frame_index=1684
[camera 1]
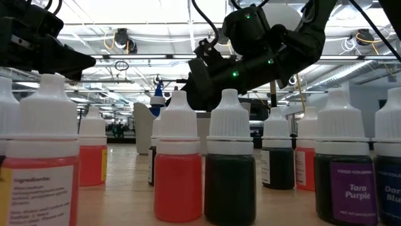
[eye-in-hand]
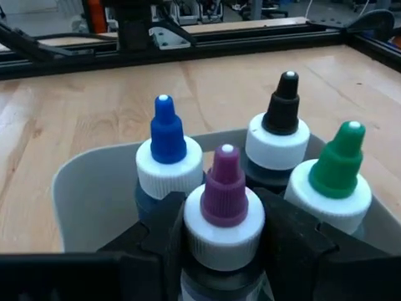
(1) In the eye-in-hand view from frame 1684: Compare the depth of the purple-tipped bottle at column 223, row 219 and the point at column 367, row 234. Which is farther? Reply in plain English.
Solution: The point at column 367, row 234 is the more distant one.
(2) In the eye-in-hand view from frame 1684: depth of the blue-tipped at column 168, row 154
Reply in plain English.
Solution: 0.097 metres.
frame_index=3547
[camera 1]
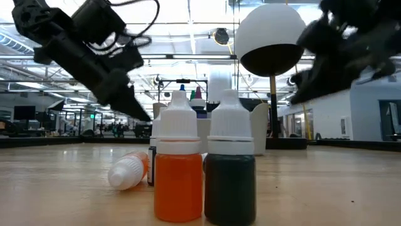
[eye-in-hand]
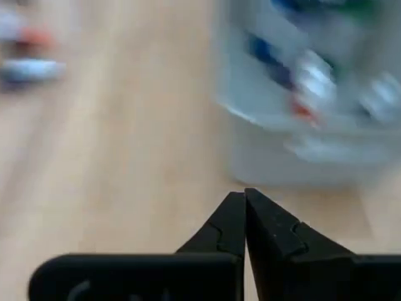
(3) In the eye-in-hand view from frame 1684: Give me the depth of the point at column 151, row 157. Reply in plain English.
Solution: I'd say 0.102 metres.
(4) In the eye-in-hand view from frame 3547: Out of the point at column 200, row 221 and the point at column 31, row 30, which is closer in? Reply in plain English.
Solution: The point at column 200, row 221 is in front.
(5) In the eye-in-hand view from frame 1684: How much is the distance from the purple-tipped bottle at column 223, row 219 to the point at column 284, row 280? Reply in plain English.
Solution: About 0.023 metres.
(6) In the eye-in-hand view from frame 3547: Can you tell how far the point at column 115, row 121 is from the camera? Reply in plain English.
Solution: About 0.227 metres.
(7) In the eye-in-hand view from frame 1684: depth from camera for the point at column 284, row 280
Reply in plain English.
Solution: Around 0.075 metres.
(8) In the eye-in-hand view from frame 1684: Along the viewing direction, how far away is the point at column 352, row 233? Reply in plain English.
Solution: The camera is 0.091 metres from the point at column 352, row 233.
